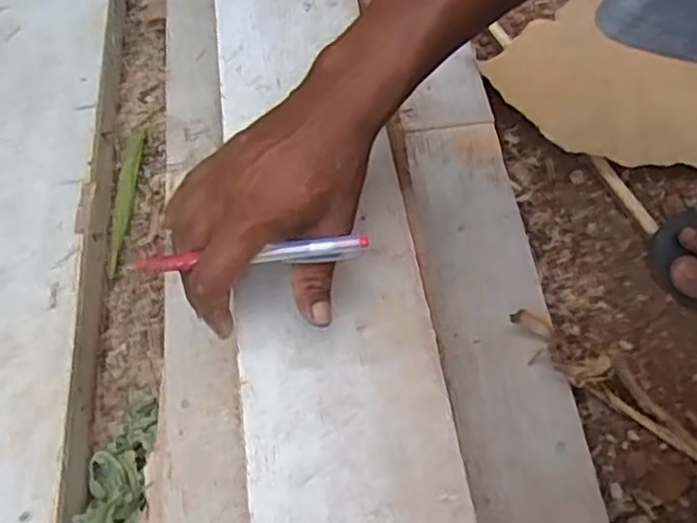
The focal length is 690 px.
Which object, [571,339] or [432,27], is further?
[571,339]

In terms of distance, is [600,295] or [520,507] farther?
[600,295]

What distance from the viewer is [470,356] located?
20.86 inches

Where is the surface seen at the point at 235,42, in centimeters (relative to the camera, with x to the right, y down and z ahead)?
(-9.2, -17.9, 55.6)

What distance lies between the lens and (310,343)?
1.405 ft

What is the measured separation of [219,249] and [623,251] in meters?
0.39

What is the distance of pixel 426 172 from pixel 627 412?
0.25m

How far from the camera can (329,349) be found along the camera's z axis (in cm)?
42.5

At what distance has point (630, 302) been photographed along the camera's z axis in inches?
23.38

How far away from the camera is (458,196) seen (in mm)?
596

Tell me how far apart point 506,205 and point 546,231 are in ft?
0.18

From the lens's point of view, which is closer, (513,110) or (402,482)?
(402,482)

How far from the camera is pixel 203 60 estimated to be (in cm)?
68.0

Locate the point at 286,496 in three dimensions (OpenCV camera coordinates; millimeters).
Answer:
(-34, 128, 388)

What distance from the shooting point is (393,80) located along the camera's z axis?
0.37 meters

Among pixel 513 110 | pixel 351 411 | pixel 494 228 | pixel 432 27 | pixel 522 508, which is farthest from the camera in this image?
pixel 513 110

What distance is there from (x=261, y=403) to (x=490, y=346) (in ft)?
0.65

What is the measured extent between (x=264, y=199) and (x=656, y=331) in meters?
0.38

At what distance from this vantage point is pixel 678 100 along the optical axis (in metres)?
0.67

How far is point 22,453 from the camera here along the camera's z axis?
504 mm

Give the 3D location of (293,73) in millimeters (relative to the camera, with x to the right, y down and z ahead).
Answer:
(-43, -147, 532)

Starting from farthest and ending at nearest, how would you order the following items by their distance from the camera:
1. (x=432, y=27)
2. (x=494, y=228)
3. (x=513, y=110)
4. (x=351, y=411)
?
(x=513, y=110) → (x=494, y=228) → (x=351, y=411) → (x=432, y=27)

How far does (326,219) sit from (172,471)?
23.9 centimetres
